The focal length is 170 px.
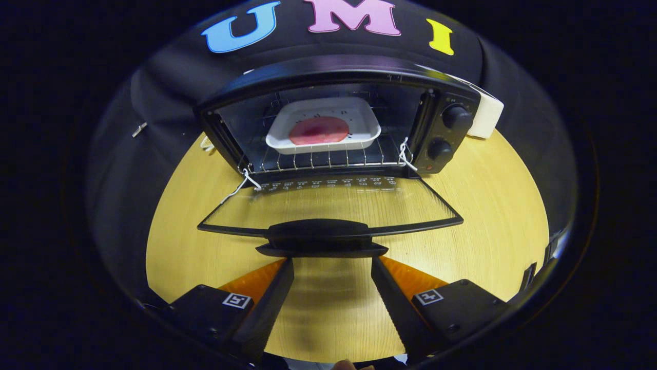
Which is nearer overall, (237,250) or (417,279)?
(417,279)

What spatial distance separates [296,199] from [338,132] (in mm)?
131

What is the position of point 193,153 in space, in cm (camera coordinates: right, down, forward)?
(-44.8, -13.9, 38.8)

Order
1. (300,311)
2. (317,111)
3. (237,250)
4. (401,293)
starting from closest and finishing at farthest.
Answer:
(401,293), (300,311), (237,250), (317,111)

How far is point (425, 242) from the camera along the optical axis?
0.206m

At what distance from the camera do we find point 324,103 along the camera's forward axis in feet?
0.891

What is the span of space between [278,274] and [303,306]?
0.372 ft

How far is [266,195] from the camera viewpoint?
26.4cm

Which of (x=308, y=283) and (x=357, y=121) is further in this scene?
(x=357, y=121)

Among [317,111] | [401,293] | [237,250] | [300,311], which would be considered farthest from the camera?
[317,111]

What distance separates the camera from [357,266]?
0.654 ft

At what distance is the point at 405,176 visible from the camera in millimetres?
256

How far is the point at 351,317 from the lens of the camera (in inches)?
6.17

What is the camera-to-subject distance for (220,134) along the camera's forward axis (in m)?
0.178

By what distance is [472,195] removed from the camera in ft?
0.759

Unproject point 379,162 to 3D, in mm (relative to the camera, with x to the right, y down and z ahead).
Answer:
(63, -46, 222)

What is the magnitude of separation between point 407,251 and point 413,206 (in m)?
0.079

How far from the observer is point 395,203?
0.792 feet

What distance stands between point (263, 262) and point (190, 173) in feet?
1.174

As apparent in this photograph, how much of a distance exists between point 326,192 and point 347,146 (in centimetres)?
8.9

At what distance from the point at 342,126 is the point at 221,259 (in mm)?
307

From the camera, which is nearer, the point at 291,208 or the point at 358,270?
the point at 358,270

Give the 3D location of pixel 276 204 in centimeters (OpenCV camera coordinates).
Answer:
(-8.8, 2.2, 25.3)
